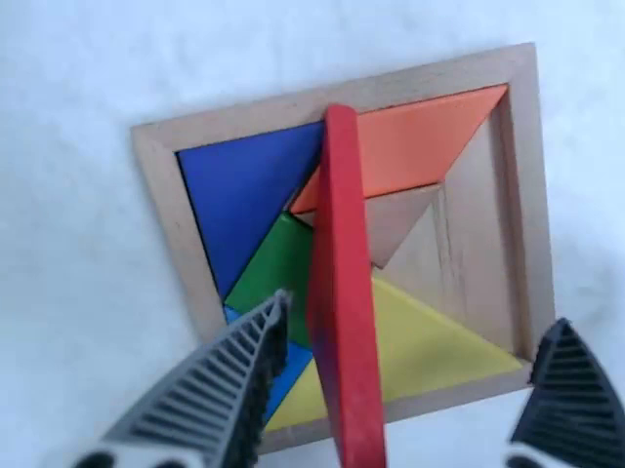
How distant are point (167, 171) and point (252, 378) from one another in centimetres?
6.8

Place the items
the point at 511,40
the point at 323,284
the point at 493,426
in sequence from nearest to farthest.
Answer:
the point at 323,284, the point at 511,40, the point at 493,426

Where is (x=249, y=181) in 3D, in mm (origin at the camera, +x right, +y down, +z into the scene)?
(-19, -16, 132)

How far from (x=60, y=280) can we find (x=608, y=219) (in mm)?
183

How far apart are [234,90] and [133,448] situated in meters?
0.099

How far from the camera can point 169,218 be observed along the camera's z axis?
0.134m

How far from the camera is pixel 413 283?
5.91 inches

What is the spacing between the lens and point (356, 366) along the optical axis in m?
0.090

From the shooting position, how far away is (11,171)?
0.438 feet

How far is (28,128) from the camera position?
0.131 m

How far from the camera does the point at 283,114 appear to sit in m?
0.129

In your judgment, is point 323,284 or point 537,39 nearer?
point 323,284

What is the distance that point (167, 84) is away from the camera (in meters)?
0.131

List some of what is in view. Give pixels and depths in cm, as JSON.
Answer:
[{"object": "square wooden tray", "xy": [157, 186], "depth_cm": 13.1}, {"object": "large yellow triangle", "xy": [430, 345], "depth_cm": 15.2}, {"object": "large blue triangle", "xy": [239, 190], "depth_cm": 13.2}]

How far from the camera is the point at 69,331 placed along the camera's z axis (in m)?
0.147

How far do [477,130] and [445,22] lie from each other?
0.109 ft

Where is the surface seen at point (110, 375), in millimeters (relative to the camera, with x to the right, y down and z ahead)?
(-69, 48, 152)

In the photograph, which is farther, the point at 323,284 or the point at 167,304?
the point at 167,304
